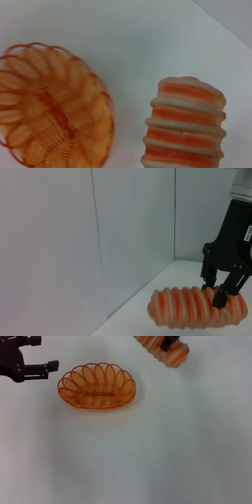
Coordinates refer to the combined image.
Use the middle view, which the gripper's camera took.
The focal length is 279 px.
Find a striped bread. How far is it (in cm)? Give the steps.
Location: (197, 307)
Opposite edges: (196, 287), (197, 328)
Size in the image = √((197 − 196)² + (328 − 287)²) = 41 px
Real size ≈ 6.4 cm
Depth = focal length × real size / size in the image = 279 × 6.4 / 41 = 43.6 cm
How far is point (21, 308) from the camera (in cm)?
42.8
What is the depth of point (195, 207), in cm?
90.4
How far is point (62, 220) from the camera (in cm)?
48.2
